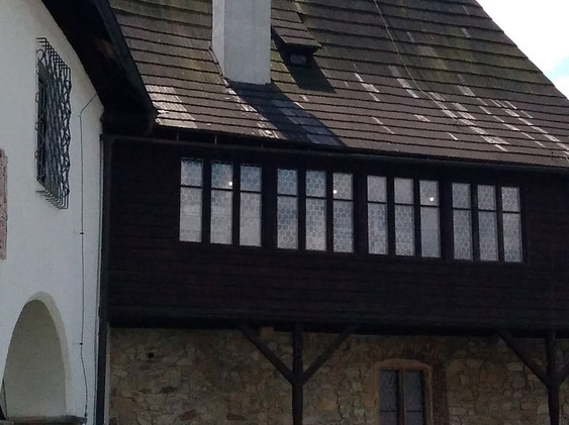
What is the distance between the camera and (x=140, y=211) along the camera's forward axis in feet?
43.7

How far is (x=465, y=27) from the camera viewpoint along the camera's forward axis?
18089mm

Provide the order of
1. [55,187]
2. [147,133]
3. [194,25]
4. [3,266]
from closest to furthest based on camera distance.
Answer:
[3,266], [55,187], [147,133], [194,25]

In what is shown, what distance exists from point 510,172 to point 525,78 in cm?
330

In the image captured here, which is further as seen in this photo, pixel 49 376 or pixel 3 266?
pixel 49 376

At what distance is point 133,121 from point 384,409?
5.83m

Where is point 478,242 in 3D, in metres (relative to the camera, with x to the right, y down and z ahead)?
(2.68, 0.42, 14.66)

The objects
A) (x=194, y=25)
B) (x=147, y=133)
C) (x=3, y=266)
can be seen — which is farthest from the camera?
(x=194, y=25)

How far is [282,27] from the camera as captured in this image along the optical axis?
16.3 m

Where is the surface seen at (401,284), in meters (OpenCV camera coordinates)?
(1.55, 0.95, 14.10)

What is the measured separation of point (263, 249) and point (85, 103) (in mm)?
3030

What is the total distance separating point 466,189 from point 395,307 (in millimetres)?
2061

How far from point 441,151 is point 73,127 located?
522cm

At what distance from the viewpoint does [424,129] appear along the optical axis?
49.1 feet

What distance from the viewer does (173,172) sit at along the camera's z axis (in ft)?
44.5

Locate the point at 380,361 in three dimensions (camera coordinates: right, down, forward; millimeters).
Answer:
(1395, 2173, 15486)

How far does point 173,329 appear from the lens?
14.5m

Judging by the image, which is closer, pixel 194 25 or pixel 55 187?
pixel 55 187

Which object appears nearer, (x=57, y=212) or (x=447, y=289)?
(x=57, y=212)

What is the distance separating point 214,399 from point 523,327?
4.32 m

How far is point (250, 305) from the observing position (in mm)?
13485

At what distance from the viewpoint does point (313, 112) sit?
14.7 m

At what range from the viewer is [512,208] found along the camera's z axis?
14922 mm
